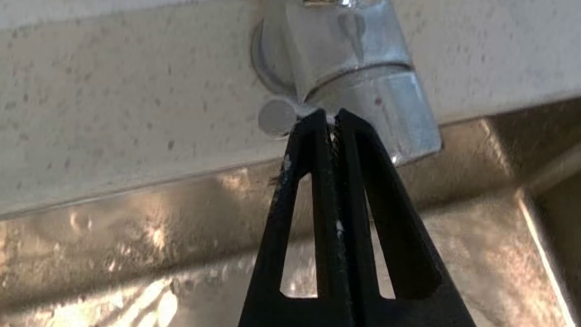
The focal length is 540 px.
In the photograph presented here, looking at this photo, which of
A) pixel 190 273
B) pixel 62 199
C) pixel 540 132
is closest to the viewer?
pixel 62 199

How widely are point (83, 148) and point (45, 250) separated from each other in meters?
0.088

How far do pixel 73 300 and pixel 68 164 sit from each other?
0.742ft

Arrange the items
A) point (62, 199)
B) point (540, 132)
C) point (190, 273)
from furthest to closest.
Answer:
1. point (190, 273)
2. point (540, 132)
3. point (62, 199)

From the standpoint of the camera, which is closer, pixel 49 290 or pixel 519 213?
pixel 49 290

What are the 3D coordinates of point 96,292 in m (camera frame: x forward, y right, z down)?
(0.448, -0.164, 0.109)

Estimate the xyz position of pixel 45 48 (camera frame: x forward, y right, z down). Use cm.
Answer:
(27.8, -12.9, -6.0)

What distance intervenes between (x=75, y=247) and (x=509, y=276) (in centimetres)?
37.7

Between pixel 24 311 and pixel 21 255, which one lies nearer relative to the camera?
pixel 21 255

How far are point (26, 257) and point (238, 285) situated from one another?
0.200m

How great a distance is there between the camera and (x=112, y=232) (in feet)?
1.040

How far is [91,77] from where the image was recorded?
278 millimetres

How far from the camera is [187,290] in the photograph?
1.531 feet

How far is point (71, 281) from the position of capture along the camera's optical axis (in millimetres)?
397

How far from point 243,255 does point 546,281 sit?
0.922 ft

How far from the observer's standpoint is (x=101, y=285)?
17.28 inches

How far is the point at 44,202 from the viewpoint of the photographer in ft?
0.838

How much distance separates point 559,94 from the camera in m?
0.323

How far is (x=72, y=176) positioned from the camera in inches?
10.24

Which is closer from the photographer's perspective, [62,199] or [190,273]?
[62,199]

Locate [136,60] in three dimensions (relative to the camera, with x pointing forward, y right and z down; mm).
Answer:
(285, -83, -54)

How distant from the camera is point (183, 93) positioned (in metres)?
0.283

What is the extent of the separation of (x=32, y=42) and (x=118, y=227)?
11.1 centimetres
